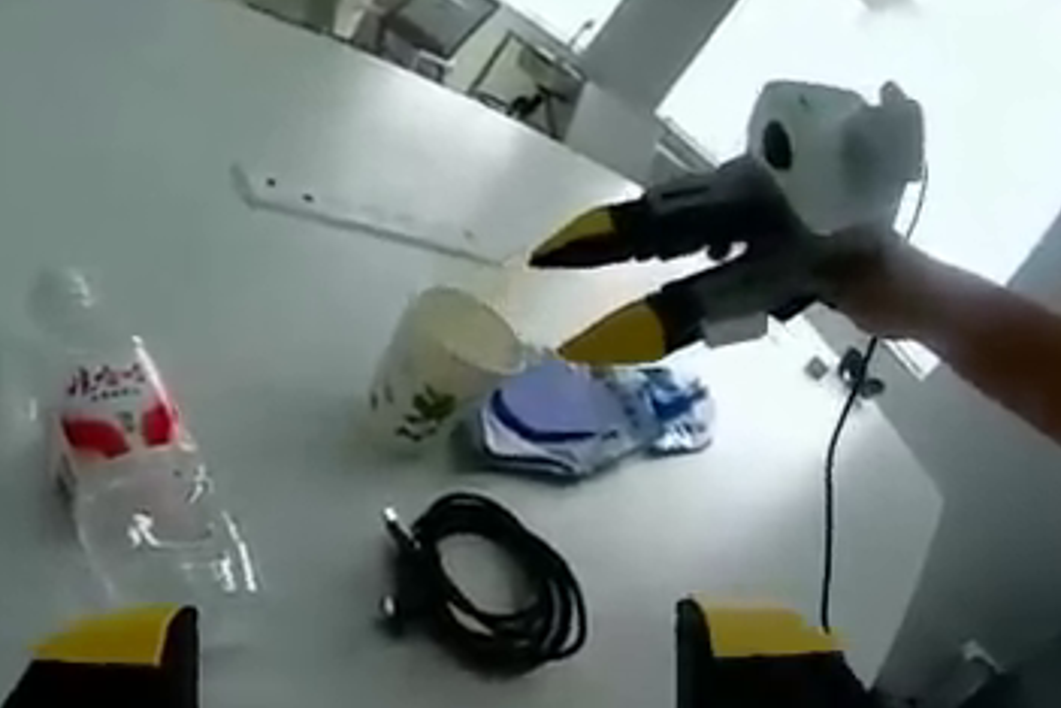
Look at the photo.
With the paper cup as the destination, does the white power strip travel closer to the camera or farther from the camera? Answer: closer
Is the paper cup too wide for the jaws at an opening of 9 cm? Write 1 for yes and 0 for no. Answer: 0
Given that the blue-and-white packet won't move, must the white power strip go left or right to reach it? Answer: right
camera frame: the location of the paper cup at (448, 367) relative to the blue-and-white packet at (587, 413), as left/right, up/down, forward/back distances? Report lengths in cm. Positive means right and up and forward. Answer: -11.4, 4.7, -17.3
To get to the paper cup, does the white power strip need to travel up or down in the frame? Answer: down
